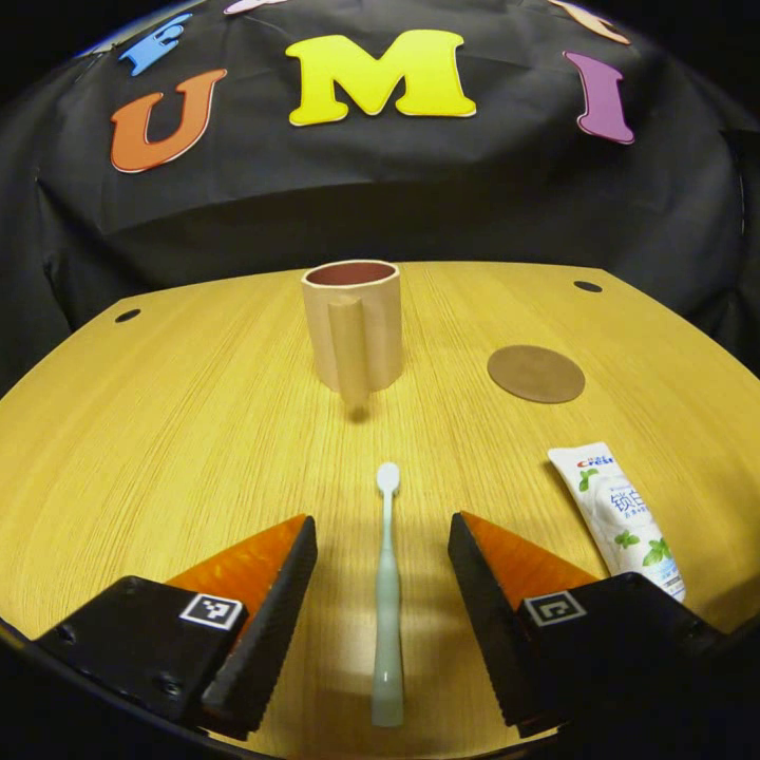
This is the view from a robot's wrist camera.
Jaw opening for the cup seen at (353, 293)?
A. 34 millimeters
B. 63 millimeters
B. 63 millimeters
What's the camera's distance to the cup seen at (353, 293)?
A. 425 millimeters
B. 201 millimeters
B. 201 millimeters
